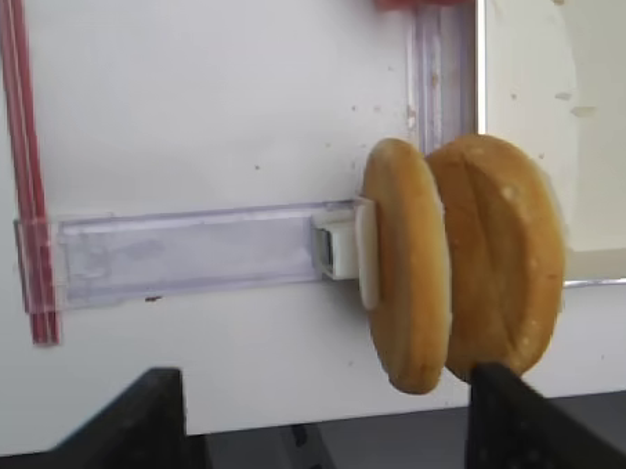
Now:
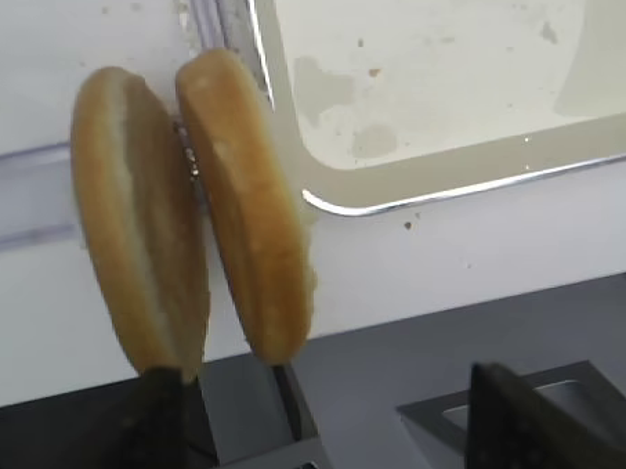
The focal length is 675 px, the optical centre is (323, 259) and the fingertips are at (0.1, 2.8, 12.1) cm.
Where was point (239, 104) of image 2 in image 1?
[520, 164]
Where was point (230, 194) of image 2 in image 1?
[509, 227]
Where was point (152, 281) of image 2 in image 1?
[450, 286]
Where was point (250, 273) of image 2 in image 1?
[519, 290]
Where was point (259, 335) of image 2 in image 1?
[506, 348]
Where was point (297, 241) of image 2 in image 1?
[562, 268]
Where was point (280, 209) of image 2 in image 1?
[554, 239]
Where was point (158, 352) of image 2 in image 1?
[440, 345]
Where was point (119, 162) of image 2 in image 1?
[435, 193]
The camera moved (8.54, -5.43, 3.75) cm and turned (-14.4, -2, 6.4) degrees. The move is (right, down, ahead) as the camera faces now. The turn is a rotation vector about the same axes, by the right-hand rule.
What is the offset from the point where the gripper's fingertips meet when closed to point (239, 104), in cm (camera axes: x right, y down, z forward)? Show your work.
Match in image 1: (520, 164)
Lens distortion: small
Without the rotation = (520, 164) rotated by (14.4, 2, -6.4) degrees = (539, -47)
Disparity in x = 539 - 239 = 300 px
Pixels from centre = 539 - 323 = 216 px
Depth = (focal length * move right - pixels from centre * move ahead) / disparity = (675 * 8.54 - 216 * 3.75) / 300 = (5764.5 - 810) / 300 = 4954.5 / 300 = 16.5 cm
Right of the camera = (x - centre x) * depth / focal length = (239 - 323) * 16.5 / 675 = -2.1 cm
Down from the camera = (y - centre y) * depth / focal length = (104 - 259) * 16.5 / 675 = -3.8 cm
Offset = (right, down, depth) - fingertips = (-2.1, -3.8, 16.5) - (0.1, 2.8, 12.1) = (-2.2, -6.6, 4.4) cm
Would closing now pinch that exact spot? no
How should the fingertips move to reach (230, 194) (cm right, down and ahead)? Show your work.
Match in image 1: (509, 227)
Lens distortion: small
Without the rotation = (509, 227) rotated by (14.4, 2, -6.4) degrees = (530, 26)
Disparity in x = 530 - 230 = 300 px
Pixels from centre = 530 - 323 = 207 px
Depth = (focal length * move right - pixels from centre * move ahead) / disparity = (675 * 8.54 - 207 * 3.75) / 300 = (5764.5 - 776.25) / 300 = 4988.25 / 300 = 16.6 cm
Right of the camera = (x - centre x) * depth / focal length = (230 - 323) * 16.6 / 675 = -2.3 cm
Down from the camera = (y - centre y) * depth / focal length = (194 - 259) * 16.6 / 675 = -1.6 cm
Offset = (right, down, depth) - fingertips = (-2.3, -1.6, 16.6) - (0.1, 2.8, 12.1) = (-2.4, -4.4, 4.5) cm
Would closing now pinch that exact spot? no
